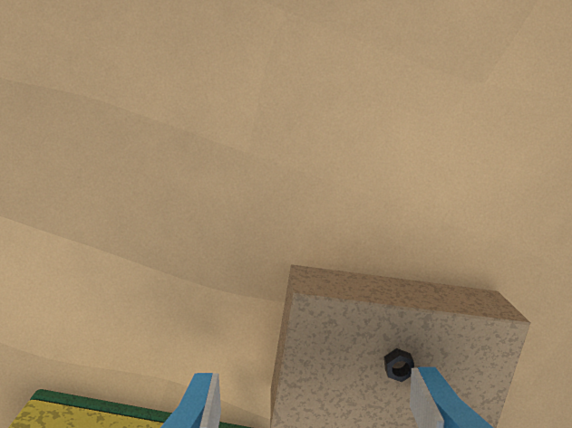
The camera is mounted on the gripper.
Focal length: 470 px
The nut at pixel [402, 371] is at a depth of 7in.
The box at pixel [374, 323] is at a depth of 7in.
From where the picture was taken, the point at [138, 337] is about 8in away.
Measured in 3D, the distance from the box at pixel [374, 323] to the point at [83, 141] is 5in.
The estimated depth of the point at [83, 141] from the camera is 7in.
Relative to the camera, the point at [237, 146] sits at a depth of 7in.
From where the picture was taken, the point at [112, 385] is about 8in away.
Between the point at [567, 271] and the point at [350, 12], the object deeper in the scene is the point at [567, 271].
